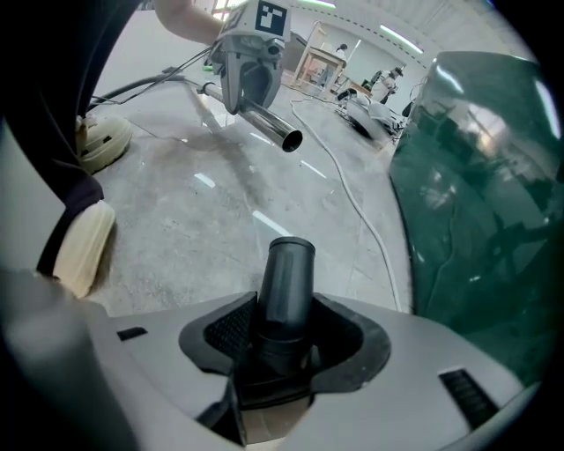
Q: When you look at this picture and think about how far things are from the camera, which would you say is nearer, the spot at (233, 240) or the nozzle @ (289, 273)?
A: The nozzle @ (289, 273)
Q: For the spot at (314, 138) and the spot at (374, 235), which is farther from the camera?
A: The spot at (314, 138)
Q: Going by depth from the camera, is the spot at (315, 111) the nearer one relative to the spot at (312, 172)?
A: No
